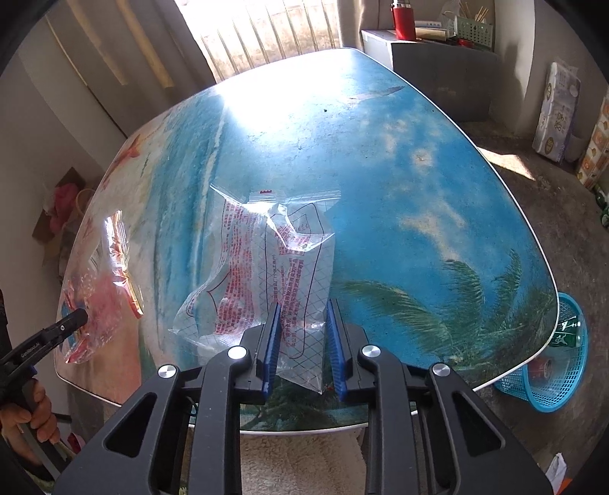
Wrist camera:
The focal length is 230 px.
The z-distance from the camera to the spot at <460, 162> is 15.6 centimetres.
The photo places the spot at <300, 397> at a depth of 11.2 centimetres.
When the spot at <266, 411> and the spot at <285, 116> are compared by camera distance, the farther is the spot at <285, 116>.
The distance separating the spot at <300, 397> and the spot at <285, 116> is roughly 27.1 centimetres.
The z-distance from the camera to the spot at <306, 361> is 11.2 centimetres.
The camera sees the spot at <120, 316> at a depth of 16.8 centimetres.
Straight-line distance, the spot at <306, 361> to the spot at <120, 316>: 18.5 centimetres.
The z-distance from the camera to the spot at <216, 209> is 19.2 centimetres.
